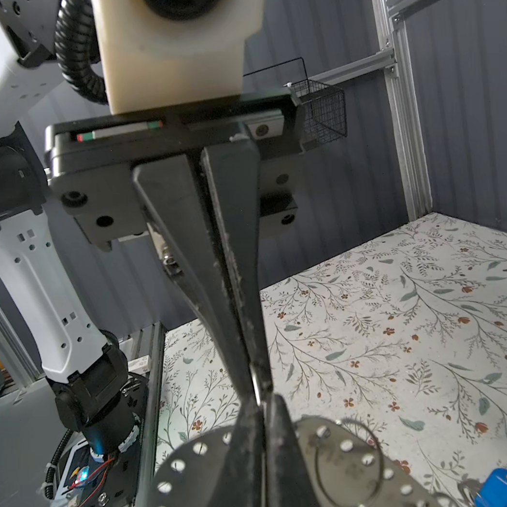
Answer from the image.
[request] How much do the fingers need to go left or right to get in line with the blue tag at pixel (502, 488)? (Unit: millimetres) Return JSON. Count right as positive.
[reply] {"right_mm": 211}
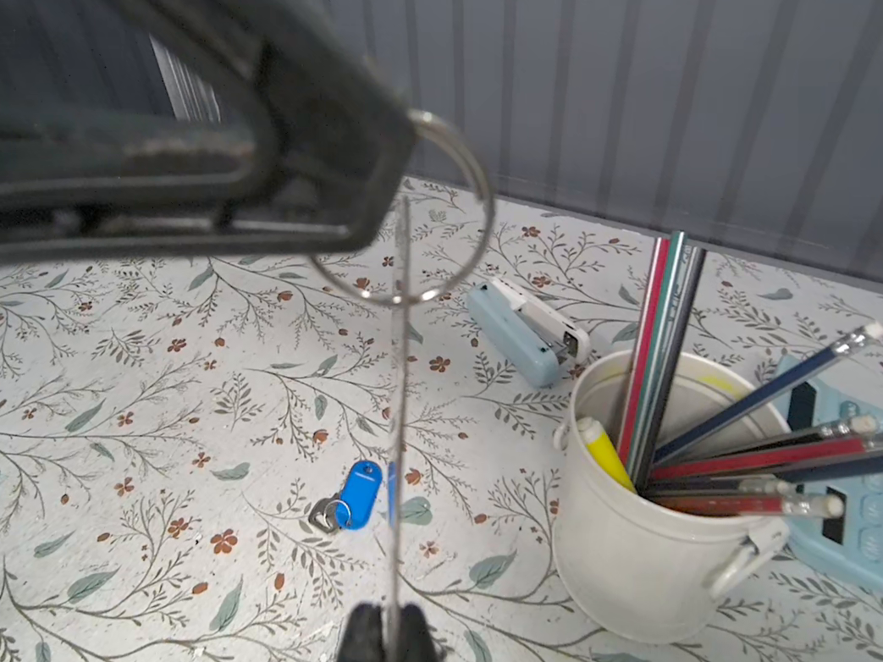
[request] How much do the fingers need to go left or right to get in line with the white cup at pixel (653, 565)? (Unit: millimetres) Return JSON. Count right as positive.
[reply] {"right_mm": 122}
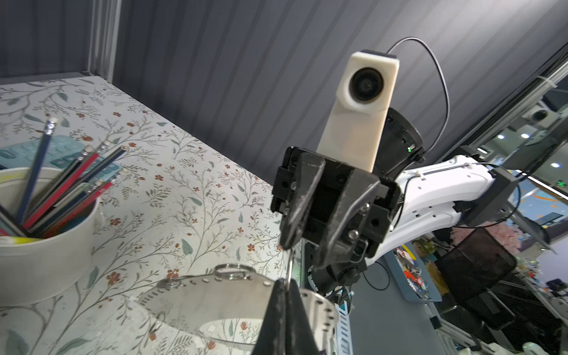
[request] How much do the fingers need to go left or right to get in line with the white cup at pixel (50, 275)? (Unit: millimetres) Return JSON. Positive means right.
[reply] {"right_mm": -250}
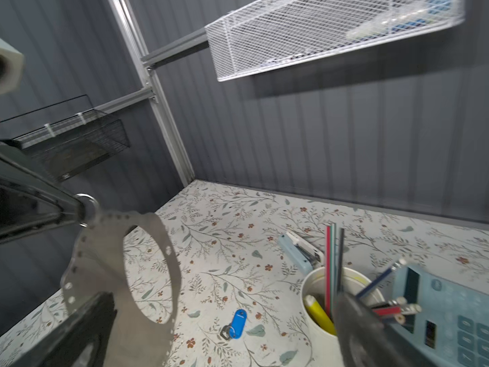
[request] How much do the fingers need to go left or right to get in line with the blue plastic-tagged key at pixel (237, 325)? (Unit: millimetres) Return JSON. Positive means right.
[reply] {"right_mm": 26}
